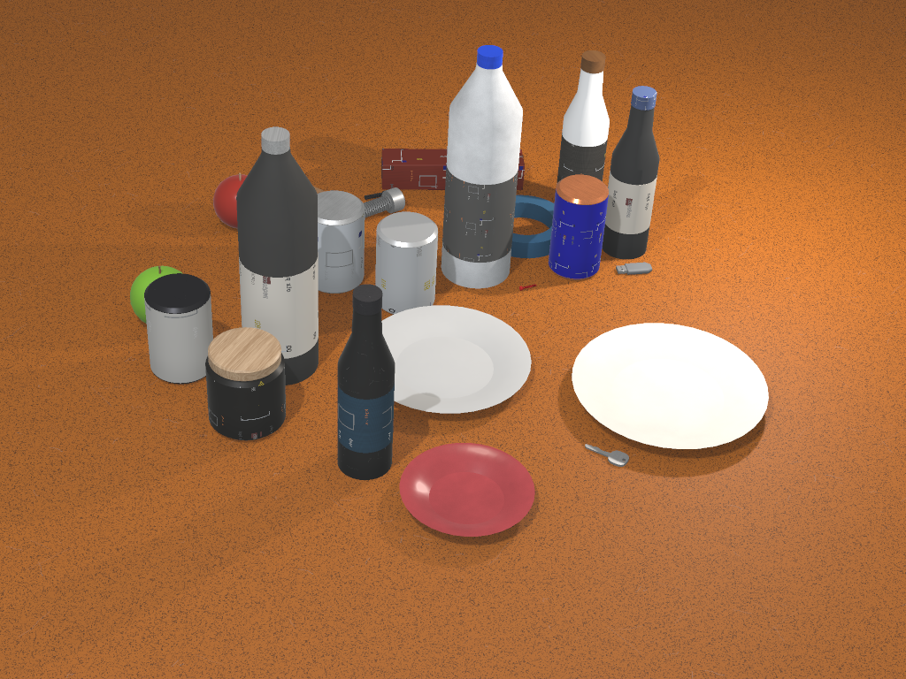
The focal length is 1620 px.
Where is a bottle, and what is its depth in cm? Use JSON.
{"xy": [365, 392], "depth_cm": 167.6}
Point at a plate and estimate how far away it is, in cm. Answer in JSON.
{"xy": [670, 385], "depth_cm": 189.8}
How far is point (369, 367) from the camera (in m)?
1.66
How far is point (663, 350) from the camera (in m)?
1.94
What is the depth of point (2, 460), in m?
1.75
